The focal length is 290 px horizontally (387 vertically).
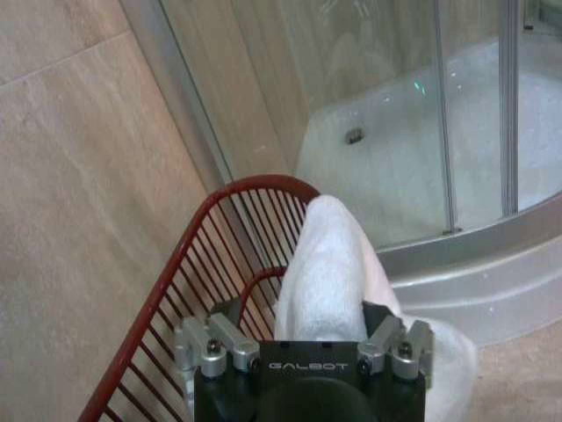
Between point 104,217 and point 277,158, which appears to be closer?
point 104,217

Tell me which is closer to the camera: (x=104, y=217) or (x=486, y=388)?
(x=104, y=217)

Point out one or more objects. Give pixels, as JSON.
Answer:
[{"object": "towel", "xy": [330, 272]}]

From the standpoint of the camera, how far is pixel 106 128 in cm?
34.5

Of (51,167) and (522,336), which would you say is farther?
(522,336)

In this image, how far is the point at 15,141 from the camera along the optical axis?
26.0cm

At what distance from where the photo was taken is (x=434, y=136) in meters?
0.392

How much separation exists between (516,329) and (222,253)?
495 millimetres

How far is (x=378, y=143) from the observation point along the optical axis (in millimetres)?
420

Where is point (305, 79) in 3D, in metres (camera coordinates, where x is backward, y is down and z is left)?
(-0.407, -0.144, -0.027)

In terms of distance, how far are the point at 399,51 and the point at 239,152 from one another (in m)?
0.255

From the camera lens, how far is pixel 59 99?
299 millimetres

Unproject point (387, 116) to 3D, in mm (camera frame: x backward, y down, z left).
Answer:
(-400, -103, -142)

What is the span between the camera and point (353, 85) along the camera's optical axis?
0.394 m

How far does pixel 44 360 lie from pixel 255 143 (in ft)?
1.052

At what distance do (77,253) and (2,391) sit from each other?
0.101 m

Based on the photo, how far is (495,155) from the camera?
0.404 metres

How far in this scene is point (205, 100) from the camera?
0.439 meters
